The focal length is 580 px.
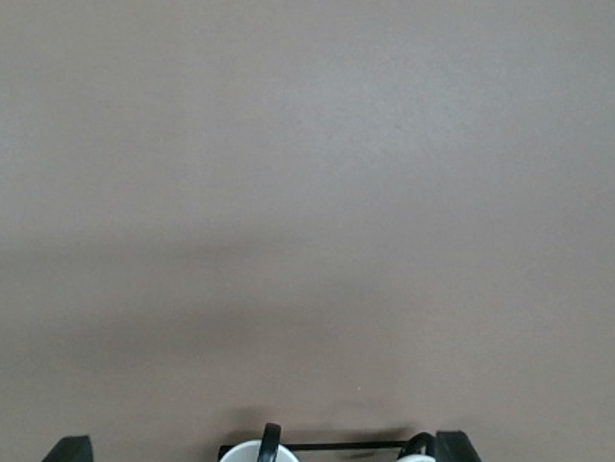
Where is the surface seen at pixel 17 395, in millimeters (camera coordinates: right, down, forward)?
(-324, 184, 640)

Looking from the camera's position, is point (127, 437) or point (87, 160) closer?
point (87, 160)

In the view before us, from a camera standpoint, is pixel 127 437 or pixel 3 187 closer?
pixel 3 187

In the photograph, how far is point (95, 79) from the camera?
1.950 feet

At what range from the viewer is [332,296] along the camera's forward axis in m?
0.63

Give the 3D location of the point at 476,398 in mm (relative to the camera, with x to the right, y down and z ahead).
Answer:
(188, 186, 642)

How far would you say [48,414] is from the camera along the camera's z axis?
2.111 feet

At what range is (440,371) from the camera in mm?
638

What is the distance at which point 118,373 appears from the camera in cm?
63.7

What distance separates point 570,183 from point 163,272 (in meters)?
0.44

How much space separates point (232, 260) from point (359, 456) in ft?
0.87

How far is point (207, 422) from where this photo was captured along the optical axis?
64.6 cm

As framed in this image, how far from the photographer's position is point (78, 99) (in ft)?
1.96

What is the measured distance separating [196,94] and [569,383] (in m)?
0.51

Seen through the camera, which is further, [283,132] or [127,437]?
[127,437]

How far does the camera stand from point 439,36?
59.0 centimetres

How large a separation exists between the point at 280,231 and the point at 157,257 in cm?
13.5

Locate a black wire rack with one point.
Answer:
(316, 446)
